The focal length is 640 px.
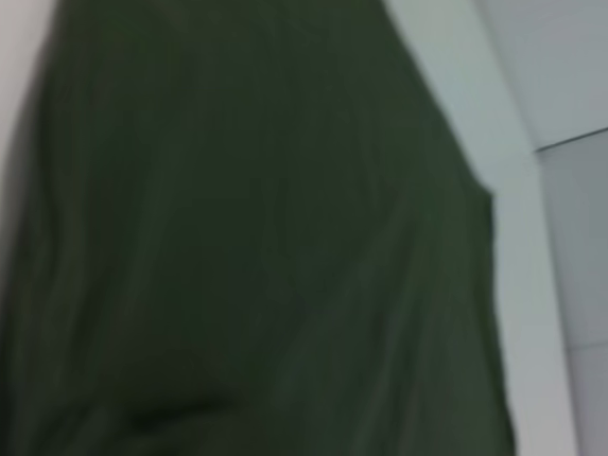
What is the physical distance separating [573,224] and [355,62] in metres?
0.759

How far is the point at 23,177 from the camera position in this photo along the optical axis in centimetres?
18.8

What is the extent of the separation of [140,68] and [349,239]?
0.172 m

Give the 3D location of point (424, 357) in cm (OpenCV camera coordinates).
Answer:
(8.2, 8.8, 43.6)

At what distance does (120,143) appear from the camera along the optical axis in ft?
0.734

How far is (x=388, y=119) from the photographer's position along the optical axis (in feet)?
1.611

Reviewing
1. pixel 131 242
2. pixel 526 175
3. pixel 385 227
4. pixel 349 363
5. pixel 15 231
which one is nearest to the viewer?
pixel 15 231

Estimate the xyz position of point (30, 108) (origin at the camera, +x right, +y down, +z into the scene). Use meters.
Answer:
(-0.082, -0.036, 0.196)

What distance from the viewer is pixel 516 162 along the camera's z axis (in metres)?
0.959

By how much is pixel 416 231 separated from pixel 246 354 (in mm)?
254

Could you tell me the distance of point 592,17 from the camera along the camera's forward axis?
3.167 feet

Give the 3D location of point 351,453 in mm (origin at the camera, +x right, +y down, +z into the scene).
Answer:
(23, 110, 316)

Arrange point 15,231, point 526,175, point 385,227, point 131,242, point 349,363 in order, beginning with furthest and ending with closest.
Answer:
1. point 526,175
2. point 385,227
3. point 349,363
4. point 131,242
5. point 15,231

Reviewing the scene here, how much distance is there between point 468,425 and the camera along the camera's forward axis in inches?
18.95

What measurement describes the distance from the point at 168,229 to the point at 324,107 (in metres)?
0.180

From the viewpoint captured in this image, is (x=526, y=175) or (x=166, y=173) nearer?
(x=166, y=173)

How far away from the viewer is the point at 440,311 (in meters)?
0.490

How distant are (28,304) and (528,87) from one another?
1.042m

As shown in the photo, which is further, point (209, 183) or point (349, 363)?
point (349, 363)

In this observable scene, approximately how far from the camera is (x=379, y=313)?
387mm

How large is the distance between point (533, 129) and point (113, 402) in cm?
108.9

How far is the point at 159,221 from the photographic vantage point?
0.233 metres

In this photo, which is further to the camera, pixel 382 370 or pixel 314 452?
pixel 382 370
